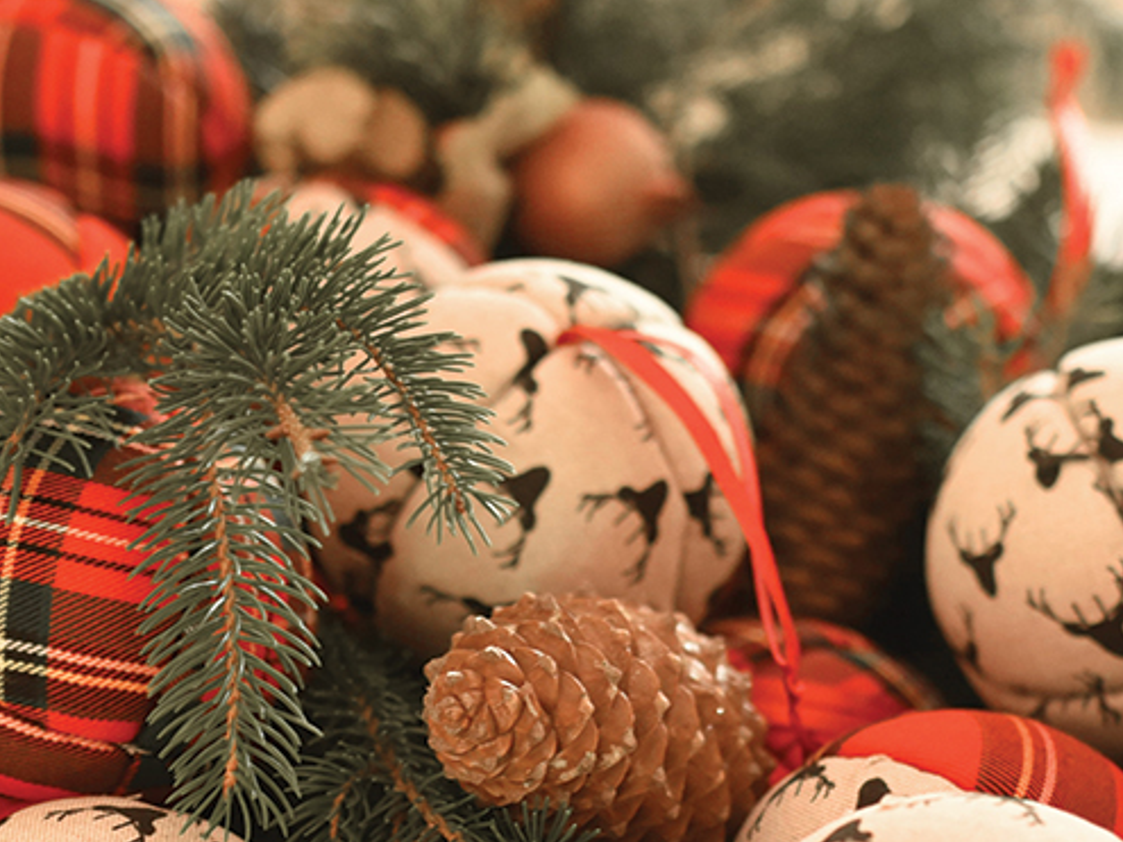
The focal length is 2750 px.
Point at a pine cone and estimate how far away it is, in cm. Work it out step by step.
Pixel: (847, 407)
Edge pixels: (820, 616), (883, 184)
Size in pixels = √((883 - 820)² + (616 - 184)²) = 437 px
True size ≈ 8.8 cm
Distance from the camera = focal length · true size / size in pixels = 2750 · 8.8 / 437 = 55.4 cm
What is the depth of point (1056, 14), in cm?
71.8
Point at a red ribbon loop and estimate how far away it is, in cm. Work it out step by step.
Pixel: (731, 486)
Edge pixels: (631, 327), (804, 741)
Size in pixels = √((804 - 631)² + (741 - 327)²) = 449 px
True size ≈ 8.1 cm
Distance from the camera = focal length · true size / size in pixels = 2750 · 8.1 / 449 = 49.6 cm
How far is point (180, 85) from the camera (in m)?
0.602
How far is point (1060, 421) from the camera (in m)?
0.499
